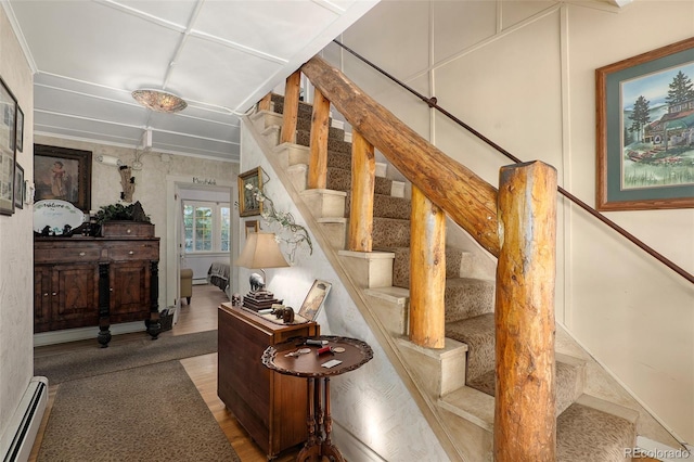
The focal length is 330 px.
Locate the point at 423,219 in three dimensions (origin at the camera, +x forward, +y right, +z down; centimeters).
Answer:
(148, 34, -5)

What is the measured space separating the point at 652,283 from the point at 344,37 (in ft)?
12.2

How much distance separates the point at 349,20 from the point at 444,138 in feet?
4.10

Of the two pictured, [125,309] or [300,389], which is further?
[125,309]

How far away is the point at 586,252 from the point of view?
206 cm

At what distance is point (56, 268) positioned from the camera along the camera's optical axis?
3.83m

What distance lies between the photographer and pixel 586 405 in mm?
1669

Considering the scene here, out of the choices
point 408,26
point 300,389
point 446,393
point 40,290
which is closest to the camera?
point 446,393

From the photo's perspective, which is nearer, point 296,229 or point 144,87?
point 296,229

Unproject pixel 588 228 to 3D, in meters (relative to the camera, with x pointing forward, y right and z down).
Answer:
(2.05, 1.49, -0.02)

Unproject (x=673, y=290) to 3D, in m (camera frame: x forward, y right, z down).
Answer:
(1.76, 1.73, 0.31)

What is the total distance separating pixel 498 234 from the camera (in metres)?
1.15

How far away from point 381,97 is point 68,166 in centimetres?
417

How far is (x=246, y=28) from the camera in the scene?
2.04 metres

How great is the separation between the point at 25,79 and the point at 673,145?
13.4 feet

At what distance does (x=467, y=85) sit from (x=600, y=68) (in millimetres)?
884

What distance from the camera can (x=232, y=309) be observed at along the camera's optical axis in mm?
2486

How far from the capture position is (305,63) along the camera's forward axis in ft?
8.21

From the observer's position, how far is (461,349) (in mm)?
1529

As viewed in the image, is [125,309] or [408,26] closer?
[408,26]

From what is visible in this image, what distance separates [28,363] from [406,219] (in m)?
3.05

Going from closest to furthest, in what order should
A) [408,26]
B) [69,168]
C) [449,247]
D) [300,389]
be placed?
[300,389]
[449,247]
[408,26]
[69,168]

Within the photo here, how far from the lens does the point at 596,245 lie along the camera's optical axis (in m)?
2.01
